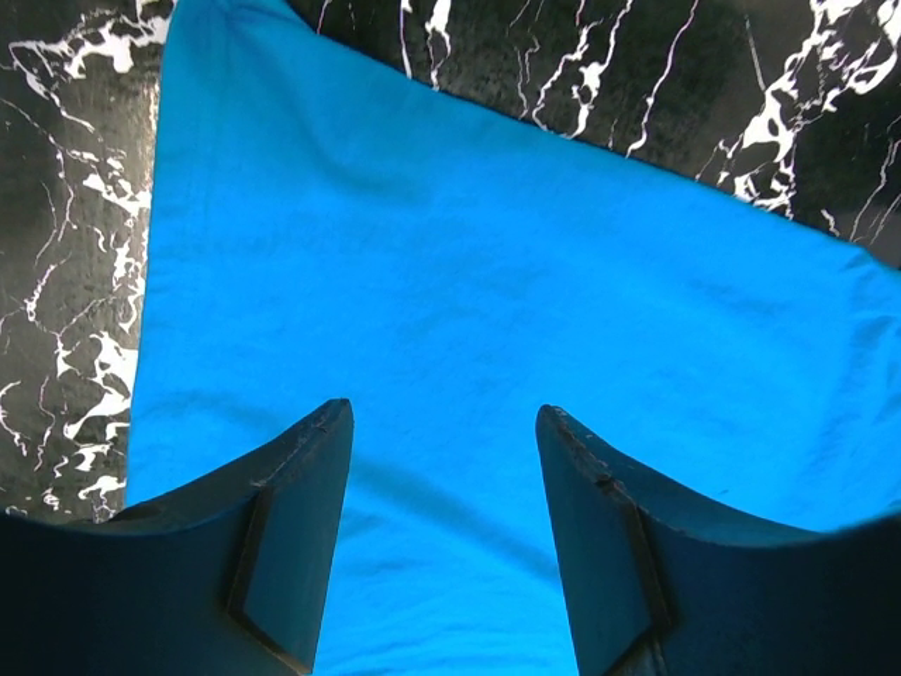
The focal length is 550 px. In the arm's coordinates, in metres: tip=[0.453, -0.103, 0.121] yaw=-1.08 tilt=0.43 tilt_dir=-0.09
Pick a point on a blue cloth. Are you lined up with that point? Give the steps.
Blue cloth: pixel (373, 240)
Where the gripper would land: (389, 272)
Error right in the picture ~ -0.006 m
Error up in the picture ~ 0.016 m
Picture right, in the arm's axes = (cos(yaw), sin(yaw)) = (cos(-1.08), sin(-1.08)) = (0.471, -0.882)
Picture up, in the arm's axes = (-sin(yaw), cos(yaw)) = (0.882, 0.471)
Move = error right * picture right + error up * picture up = -0.006 * (0.471, -0.882) + 0.016 * (0.882, 0.471) = (0.011, 0.013) m
Target = tip + move = (0.453, -0.103) + (0.011, 0.013) = (0.464, -0.090) m
Length of the move = sqrt(0.011**2 + 0.013**2) = 0.017 m
Lined up (within 0.02 m)? 0.017 < 0.02, so yes
